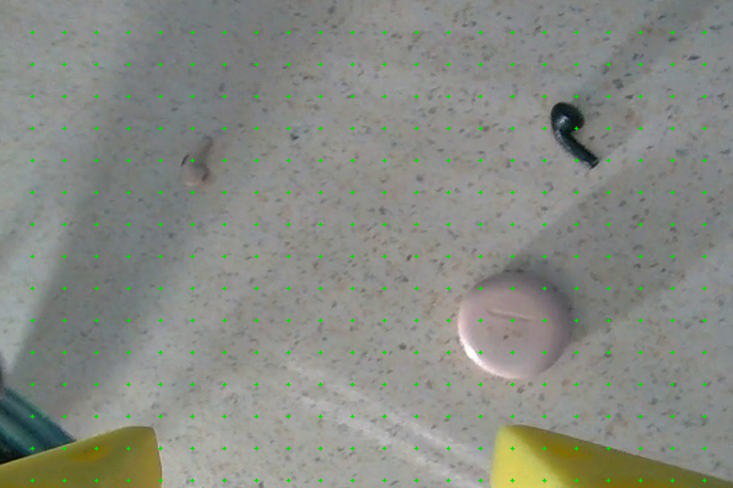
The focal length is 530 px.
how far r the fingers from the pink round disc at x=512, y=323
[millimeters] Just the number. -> 168
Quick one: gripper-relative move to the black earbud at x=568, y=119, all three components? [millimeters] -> right: 110, then up: 24, then forward: 167
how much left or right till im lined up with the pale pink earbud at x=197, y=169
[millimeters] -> left: 79
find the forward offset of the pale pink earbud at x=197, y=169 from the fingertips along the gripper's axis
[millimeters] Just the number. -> 258
